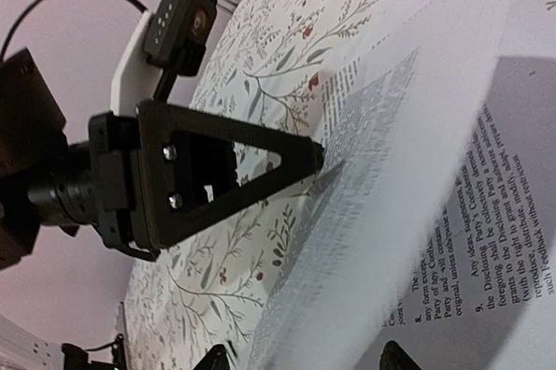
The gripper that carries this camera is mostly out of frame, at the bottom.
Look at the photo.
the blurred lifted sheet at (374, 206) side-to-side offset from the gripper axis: Right by 3 centimetres.
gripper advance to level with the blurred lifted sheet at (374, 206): 7 centimetres.
